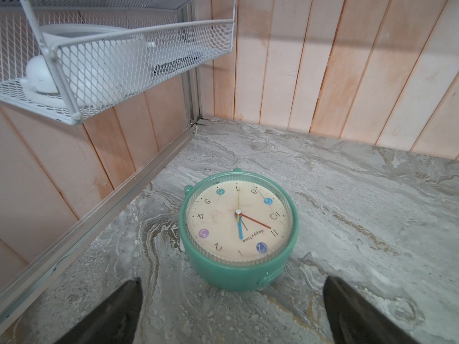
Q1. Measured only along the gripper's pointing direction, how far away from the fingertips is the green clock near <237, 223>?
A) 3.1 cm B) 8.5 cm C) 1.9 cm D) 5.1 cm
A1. B)

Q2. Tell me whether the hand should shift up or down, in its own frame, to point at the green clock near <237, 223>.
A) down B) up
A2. A)

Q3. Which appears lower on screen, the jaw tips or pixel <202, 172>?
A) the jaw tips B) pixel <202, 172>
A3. A)

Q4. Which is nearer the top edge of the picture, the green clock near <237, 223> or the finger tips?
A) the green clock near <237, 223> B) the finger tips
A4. A)

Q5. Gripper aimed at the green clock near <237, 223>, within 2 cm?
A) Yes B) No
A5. B)

